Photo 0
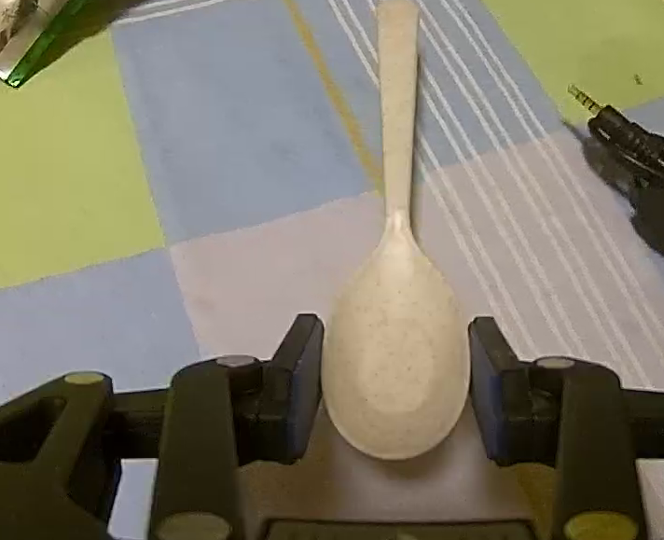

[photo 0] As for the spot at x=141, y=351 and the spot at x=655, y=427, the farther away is the spot at x=141, y=351.
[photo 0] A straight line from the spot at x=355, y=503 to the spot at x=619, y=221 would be 130 mm long.
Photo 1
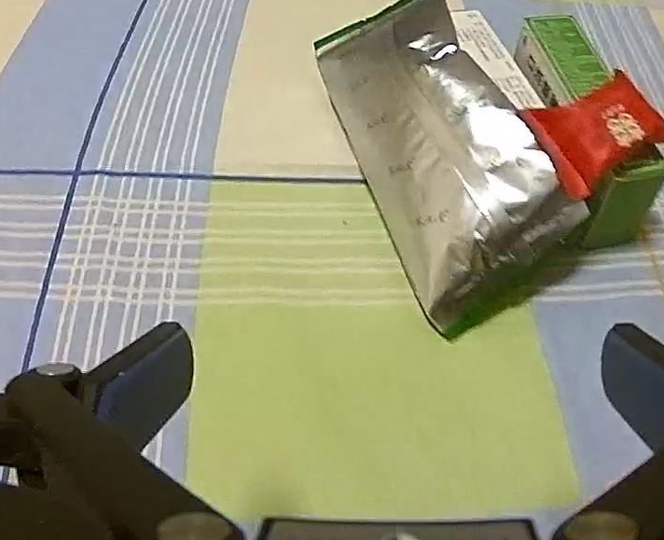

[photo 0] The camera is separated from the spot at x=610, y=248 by 224 mm.
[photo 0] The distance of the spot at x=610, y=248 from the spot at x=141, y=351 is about 153 mm.
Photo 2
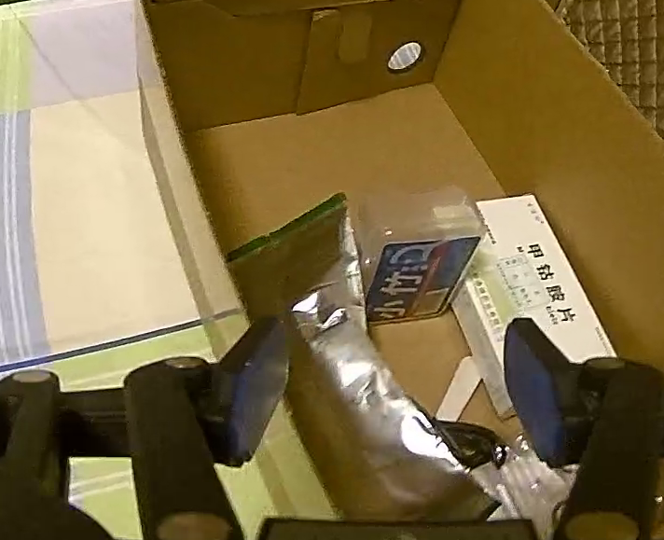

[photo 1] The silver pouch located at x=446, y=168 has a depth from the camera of 296 mm.
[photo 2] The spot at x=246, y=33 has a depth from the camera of 374 mm.
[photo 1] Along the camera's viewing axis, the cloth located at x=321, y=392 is 278 mm out.
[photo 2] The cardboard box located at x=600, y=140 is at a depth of 344 mm.
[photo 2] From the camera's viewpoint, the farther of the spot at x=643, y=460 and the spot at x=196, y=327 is the spot at x=196, y=327.
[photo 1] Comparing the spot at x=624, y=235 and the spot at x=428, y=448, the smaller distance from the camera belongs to the spot at x=428, y=448.
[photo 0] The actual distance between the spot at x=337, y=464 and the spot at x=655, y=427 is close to 112 mm.
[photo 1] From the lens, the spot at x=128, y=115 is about 368 mm away.
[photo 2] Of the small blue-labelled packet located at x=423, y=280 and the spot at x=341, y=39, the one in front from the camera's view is the small blue-labelled packet located at x=423, y=280.
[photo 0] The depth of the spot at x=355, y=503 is 185 mm.
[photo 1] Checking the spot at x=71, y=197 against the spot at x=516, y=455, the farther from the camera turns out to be the spot at x=71, y=197.
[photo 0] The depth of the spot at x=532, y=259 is 221 mm.
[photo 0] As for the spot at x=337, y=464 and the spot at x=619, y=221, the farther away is the spot at x=619, y=221.
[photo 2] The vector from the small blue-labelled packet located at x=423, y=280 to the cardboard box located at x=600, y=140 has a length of 117 mm.
